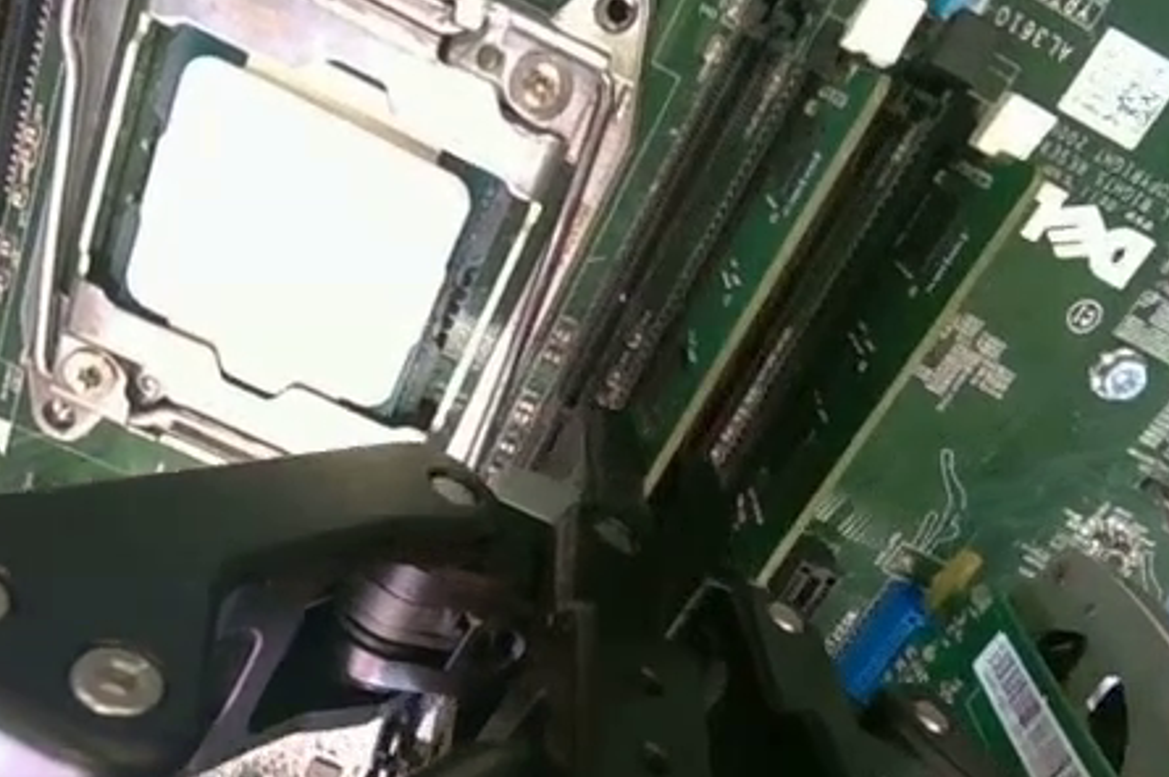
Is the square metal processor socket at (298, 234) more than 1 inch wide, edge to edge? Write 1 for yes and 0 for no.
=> 1
